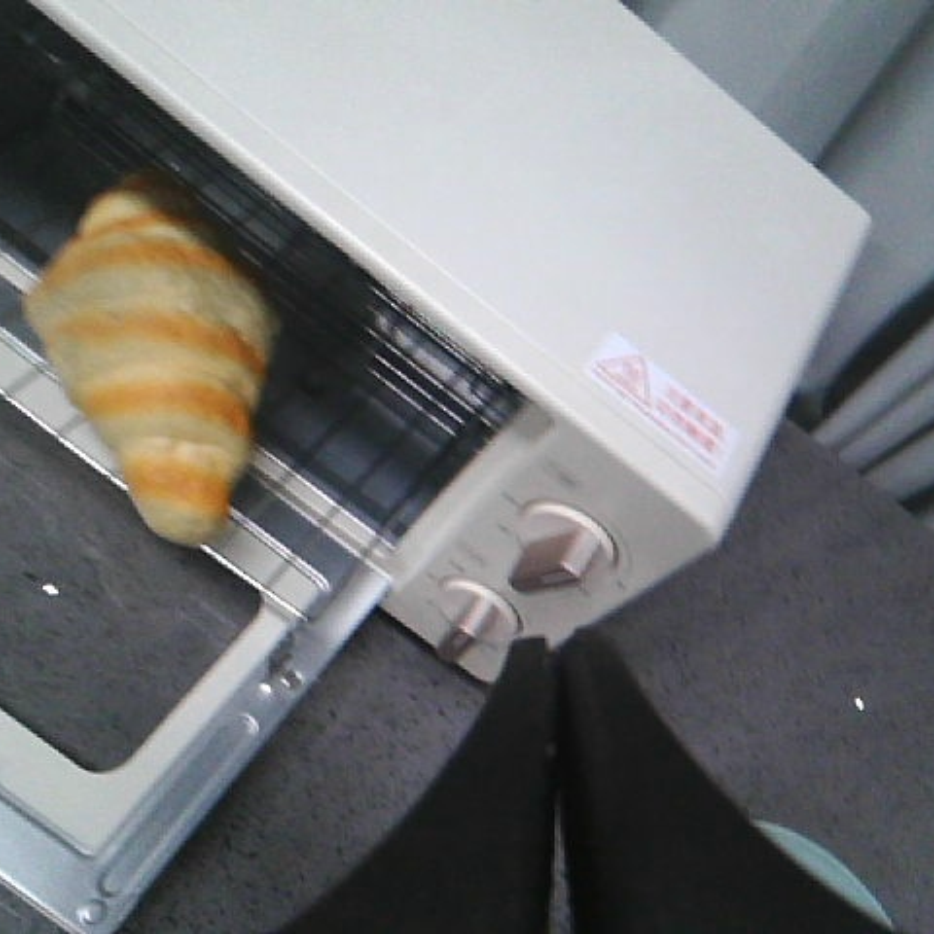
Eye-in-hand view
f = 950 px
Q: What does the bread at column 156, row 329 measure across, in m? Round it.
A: It's about 0.07 meters across.
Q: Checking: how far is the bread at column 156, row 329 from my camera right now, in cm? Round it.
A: Maybe 32 centimeters.
